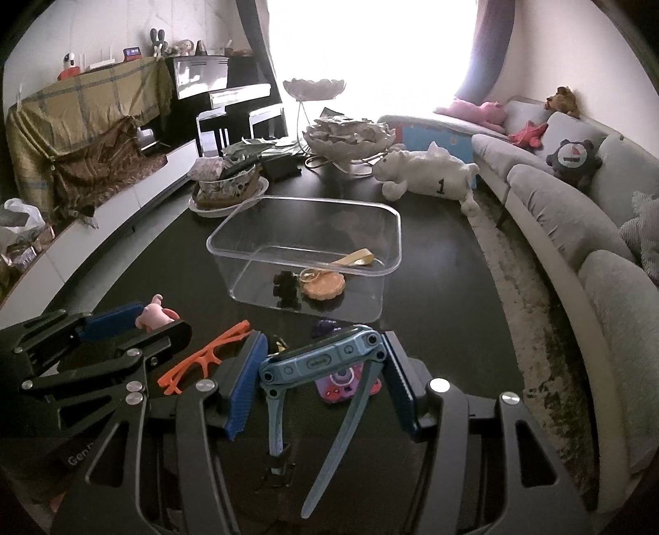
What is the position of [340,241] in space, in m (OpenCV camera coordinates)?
(0.030, -0.043, 0.410)

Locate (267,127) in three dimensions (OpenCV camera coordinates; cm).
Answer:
(-63.8, -162.2, 254.6)

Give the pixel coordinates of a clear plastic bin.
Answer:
(231, 231)

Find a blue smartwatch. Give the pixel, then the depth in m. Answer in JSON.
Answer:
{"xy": [325, 358], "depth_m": 0.095}

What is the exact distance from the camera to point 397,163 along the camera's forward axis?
56.7cm

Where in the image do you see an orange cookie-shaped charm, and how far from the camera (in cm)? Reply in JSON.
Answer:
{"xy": [323, 286], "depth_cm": 28.6}

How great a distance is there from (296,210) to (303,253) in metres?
0.075

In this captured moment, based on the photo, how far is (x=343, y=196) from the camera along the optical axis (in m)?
0.582

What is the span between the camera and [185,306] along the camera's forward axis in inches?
13.39

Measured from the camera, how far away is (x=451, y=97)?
1.959m

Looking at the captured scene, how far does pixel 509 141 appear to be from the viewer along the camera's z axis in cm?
143.7

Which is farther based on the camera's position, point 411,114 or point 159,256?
point 411,114

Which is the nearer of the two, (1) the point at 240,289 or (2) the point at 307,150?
(1) the point at 240,289

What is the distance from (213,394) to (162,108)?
2.048 m

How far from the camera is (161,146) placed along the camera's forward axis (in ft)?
4.775

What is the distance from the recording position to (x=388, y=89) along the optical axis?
83.71 inches

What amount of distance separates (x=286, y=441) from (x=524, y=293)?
109.4cm

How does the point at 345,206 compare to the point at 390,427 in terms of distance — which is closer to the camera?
the point at 390,427

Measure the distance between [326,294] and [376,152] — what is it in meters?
0.513

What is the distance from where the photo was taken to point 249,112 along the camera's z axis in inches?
70.89
